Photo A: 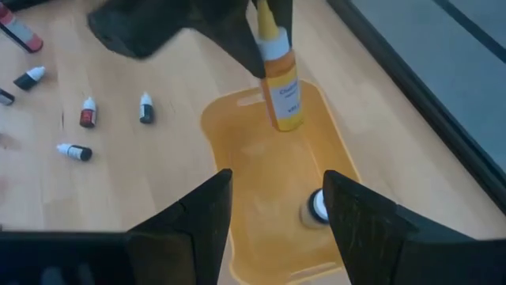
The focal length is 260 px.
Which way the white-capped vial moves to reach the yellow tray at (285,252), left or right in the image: right.
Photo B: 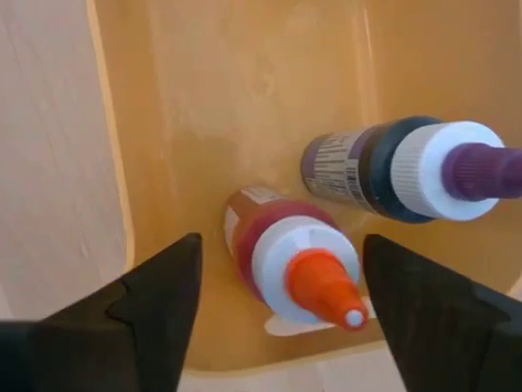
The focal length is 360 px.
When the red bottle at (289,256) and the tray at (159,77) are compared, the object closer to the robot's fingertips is the red bottle.
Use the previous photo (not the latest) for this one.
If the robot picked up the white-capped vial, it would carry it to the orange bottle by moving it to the right in the frame.
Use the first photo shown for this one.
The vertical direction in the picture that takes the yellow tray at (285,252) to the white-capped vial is up.
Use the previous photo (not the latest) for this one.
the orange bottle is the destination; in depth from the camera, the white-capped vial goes closer
